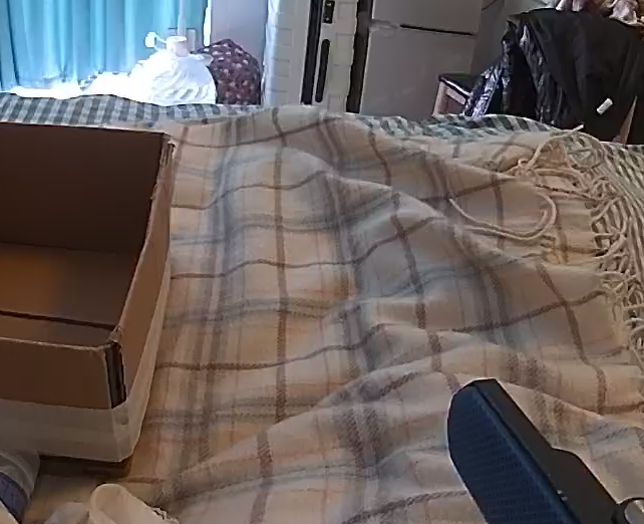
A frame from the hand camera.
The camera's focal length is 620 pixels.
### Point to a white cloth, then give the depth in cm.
(117, 519), 26.5 cm

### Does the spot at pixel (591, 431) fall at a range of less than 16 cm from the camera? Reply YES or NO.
NO.

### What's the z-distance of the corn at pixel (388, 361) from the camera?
Corn not visible.

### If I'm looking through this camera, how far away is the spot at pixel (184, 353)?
41.3 cm.

